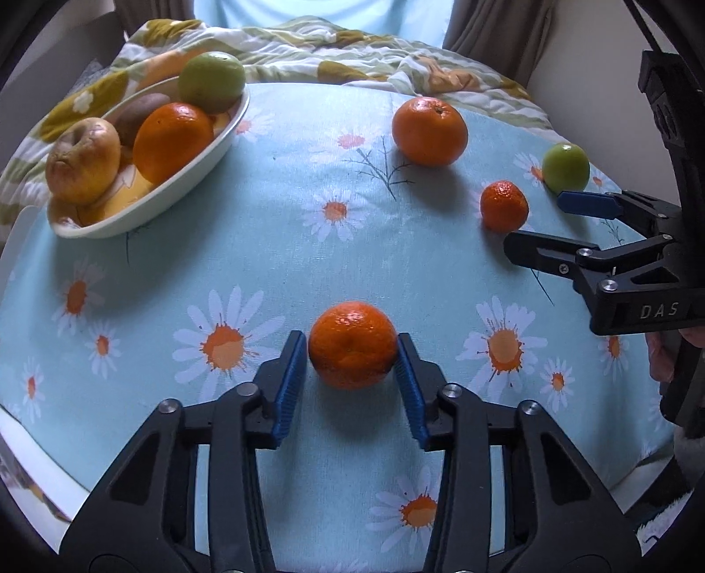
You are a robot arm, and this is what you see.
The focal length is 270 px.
**Question:** Between the mandarin and the table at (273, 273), what's closest to the camera?
Options: the mandarin | the table
**Answer:** the mandarin

**Question:** How much jaw opening does the mandarin require?
Options: 5.5 cm | 8.4 cm | 3.6 cm | 12.8 cm
**Answer:** 3.6 cm

**Question:** What's the distance from my viewpoint to the apple?
Options: 17.8 cm | 12.7 cm
**Answer:** 17.8 cm

**Question:** Where along the depth axis is the big orange, counting from the camera?
Options: 15.9 cm | 32.2 cm
**Answer:** 15.9 cm

